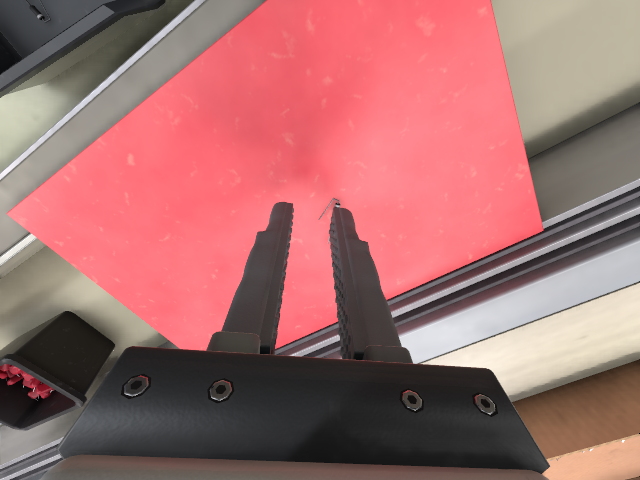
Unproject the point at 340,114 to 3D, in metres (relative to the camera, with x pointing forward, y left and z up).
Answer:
(0.173, -0.013, 0.077)

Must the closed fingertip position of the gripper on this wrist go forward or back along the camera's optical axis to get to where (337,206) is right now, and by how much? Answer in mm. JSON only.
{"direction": "forward", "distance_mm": 32}

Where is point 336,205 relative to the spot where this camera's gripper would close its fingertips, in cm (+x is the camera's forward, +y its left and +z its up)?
(3.2, -1.6, 1.1)

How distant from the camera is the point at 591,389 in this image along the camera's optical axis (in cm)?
25.7

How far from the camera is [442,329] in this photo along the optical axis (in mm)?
233

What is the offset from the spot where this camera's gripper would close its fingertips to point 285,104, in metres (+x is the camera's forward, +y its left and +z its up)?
(0.002, 0.016, 0.068)

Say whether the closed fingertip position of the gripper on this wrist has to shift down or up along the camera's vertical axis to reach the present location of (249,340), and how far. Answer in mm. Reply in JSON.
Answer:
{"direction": "down", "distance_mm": 39}

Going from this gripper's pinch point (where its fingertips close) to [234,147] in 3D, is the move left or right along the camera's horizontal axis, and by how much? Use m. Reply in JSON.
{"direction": "left", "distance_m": 0.050}

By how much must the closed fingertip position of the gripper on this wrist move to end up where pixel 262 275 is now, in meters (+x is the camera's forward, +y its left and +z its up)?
(-0.067, 0.016, -0.026)

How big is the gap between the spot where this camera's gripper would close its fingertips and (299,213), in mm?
40

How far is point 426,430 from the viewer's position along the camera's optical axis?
0.168ft

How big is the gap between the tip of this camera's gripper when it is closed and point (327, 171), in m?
0.042

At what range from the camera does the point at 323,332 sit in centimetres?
26.7

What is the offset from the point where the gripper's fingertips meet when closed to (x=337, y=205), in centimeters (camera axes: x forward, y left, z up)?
(3.2, -1.7, 1.1)

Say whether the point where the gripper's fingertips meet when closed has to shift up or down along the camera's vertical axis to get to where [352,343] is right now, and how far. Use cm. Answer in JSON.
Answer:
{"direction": "down", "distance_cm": 4.3}

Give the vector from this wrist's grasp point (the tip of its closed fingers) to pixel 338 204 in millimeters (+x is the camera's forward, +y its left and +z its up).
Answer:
(32, -18, 12)

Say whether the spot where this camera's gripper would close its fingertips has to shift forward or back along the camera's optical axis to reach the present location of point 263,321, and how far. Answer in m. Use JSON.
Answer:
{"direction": "back", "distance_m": 0.085}
